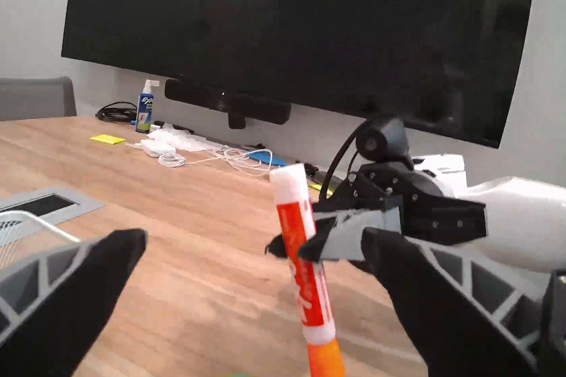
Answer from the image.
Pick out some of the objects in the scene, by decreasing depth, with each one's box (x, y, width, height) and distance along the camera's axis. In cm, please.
1. black cable: [95, 101, 42, 21], 132.3 cm
2. blue spray bottle: [135, 79, 24, 55], 113.6 cm
3. black soundbar: [164, 79, 127, 50], 109.9 cm
4. white cable: [127, 144, 146, 33], 103.3 cm

